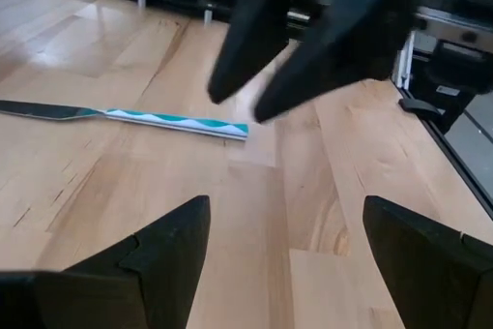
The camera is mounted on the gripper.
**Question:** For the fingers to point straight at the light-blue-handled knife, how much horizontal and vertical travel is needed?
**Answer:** 0.184m left and 0.005m up to line up with the light-blue-handled knife.

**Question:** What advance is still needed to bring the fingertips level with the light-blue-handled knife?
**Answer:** About 0.152m, forward only.

